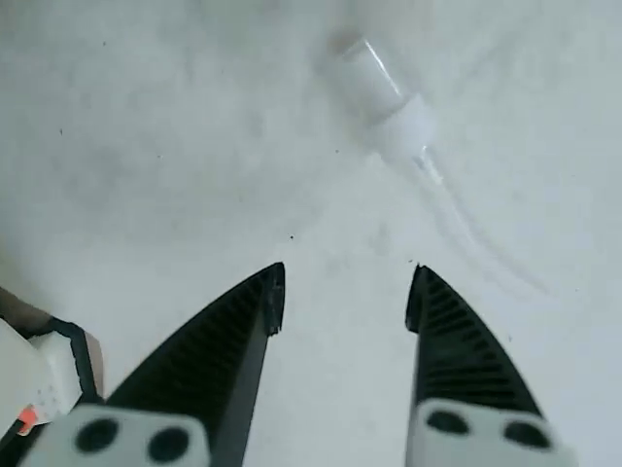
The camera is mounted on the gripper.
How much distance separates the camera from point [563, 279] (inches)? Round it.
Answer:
8in.
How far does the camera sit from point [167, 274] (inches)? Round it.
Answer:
9in.
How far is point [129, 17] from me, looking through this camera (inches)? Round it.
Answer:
7in.
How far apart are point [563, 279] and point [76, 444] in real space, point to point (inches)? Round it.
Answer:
8in.
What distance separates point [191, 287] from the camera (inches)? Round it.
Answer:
9in.
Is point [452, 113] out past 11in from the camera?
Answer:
No.
